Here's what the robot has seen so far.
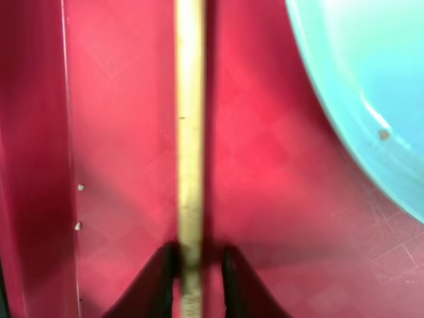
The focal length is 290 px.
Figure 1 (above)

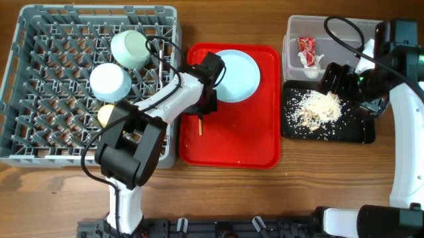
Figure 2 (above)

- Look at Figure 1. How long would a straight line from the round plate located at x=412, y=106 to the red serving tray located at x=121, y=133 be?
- 8.2 cm
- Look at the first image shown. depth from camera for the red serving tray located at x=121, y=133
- 8.4 cm
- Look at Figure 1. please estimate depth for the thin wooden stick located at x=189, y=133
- 7.9 cm
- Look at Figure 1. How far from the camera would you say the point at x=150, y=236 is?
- 9.7 cm
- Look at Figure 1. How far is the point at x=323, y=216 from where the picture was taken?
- 9.7 cm
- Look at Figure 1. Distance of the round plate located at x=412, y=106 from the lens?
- 8.0 cm
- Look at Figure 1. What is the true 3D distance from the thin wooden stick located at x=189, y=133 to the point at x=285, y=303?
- 7.7 cm
